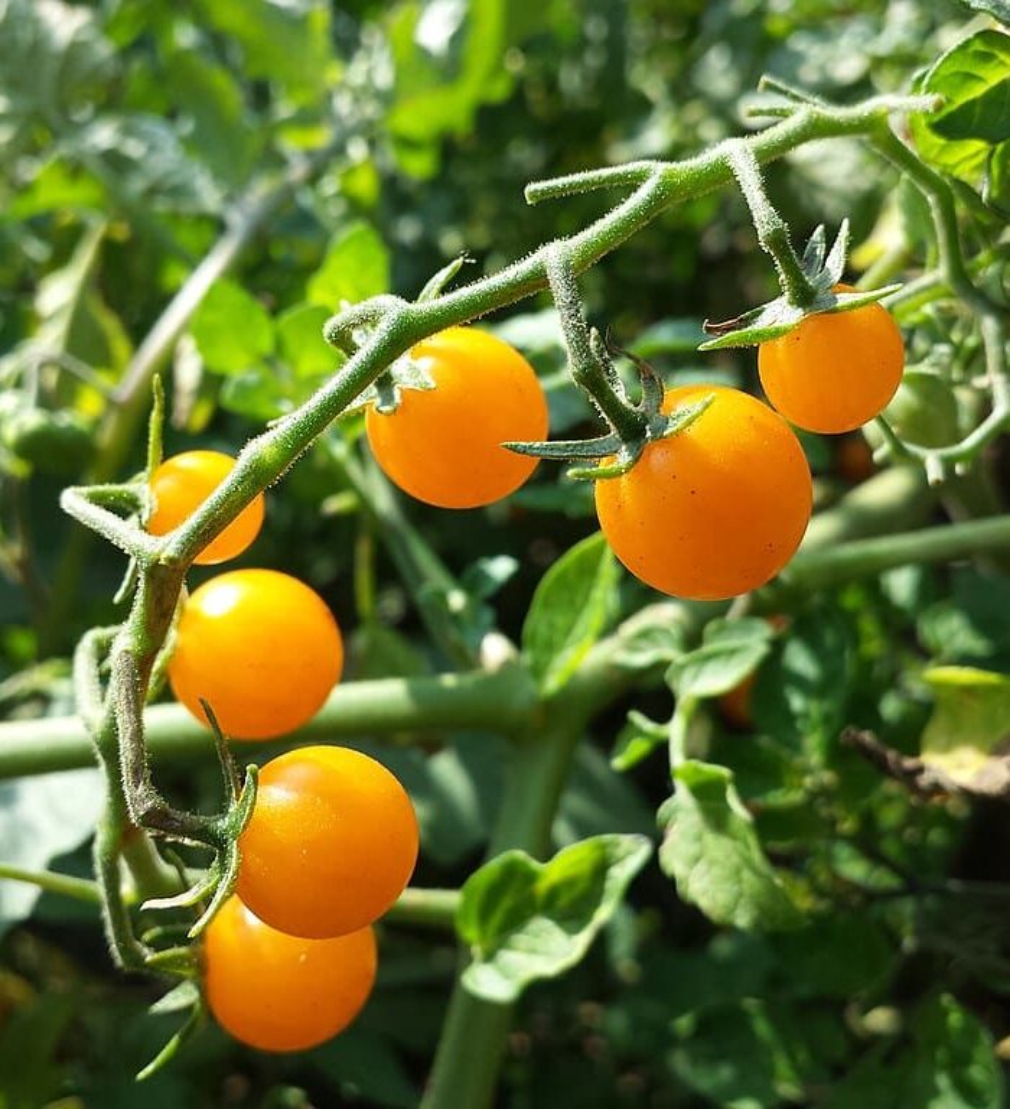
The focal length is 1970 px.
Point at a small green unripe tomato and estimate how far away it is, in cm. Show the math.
Location: (921, 412)
Opposite edges: (866, 436), (955, 397)
Apparent span = sqrt((955 - 866)^2 + (436 - 397)^2) = 97 px
Real span: about 1.1 cm
Depth = focal length * real span / apparent span = 1970 * 1.1 / 97 = 22.3 cm
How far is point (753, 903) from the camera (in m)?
0.24
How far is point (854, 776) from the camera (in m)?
0.28
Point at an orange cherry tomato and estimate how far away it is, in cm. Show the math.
Location: (712, 498)
Opposite edges: (634, 573), (787, 426)
Apparent span = sqrt((787 - 634)^2 + (573 - 426)^2) = 212 px
Real span: about 2.0 cm
Depth = focal length * real span / apparent span = 1970 * 2.0 / 212 = 18.6 cm
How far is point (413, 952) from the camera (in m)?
0.34
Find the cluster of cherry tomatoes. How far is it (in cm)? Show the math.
Location: (460, 461)
Opposite edges: (207, 934), (876, 305)
Apparent span = sqrt((876 - 207)^2 + (934 - 305)^2) = 918 px
Real span: about 9.3 cm
Depth = focal length * real span / apparent span = 1970 * 9.3 / 918 = 20.0 cm
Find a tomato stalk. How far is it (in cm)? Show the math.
Location: (287, 444)
Opposite edges: (129, 963), (807, 104)
Apparent span = sqrt((807 - 129)^2 + (963 - 104)^2) = 1094 px
Real span: about 10.6 cm
Depth = focal length * real span / apparent span = 1970 * 10.6 / 1094 = 19.1 cm
